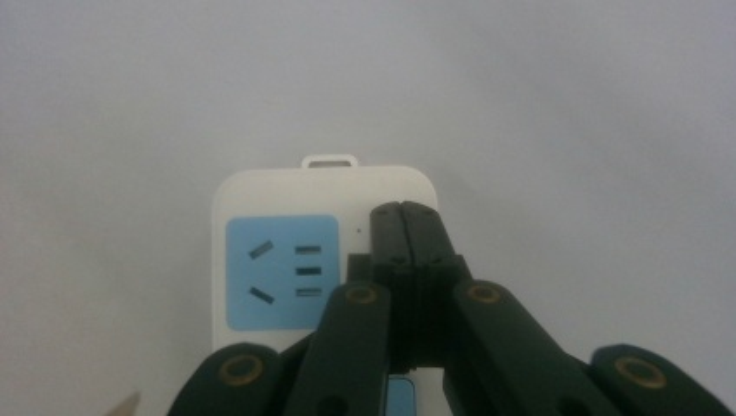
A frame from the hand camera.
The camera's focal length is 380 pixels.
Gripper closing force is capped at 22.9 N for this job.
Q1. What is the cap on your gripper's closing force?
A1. 22.9 N

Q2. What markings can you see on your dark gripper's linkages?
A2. They have round, brownish-gold rings at their joints.

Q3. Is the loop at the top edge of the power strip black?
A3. No, it's white.

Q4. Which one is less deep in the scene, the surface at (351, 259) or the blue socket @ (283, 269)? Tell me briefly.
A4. The surface at (351, 259), by the look of it.

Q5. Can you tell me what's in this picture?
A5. Your dark gripper is over a white power strip with blue socket panels, which lies on a plain pale surface.

